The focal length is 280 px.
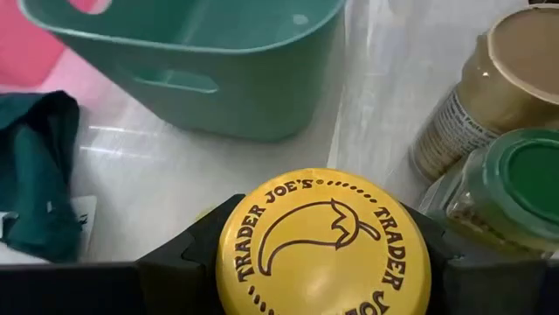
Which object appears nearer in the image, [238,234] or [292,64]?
[238,234]

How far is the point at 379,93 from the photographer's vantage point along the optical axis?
0.264 metres

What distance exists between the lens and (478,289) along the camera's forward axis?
52 millimetres

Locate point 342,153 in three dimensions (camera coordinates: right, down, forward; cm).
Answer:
(5.2, -0.5, 24.2)

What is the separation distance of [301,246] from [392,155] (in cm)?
19.7

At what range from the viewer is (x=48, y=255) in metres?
0.189

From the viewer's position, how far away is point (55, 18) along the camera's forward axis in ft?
0.611

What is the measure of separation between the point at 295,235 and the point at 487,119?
0.124 m

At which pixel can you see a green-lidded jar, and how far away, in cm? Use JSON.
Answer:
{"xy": [507, 192], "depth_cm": 10.5}

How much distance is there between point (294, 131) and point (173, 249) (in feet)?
0.593

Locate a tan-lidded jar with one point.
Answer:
(498, 80)

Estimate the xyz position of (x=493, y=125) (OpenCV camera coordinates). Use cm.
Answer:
(10.2, -1.7, 13.5)

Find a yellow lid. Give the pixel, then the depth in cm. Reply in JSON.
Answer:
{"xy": [323, 241], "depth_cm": 6.4}

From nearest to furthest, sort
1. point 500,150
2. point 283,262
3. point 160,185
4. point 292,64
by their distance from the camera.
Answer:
point 283,262 → point 500,150 → point 292,64 → point 160,185

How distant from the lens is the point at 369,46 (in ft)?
0.946

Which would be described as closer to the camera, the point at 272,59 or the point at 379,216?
the point at 379,216

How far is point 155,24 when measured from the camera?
10.88 inches

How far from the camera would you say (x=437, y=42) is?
0.286 m

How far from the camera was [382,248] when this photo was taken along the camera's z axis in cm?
6.2

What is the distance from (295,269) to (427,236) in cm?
3.6
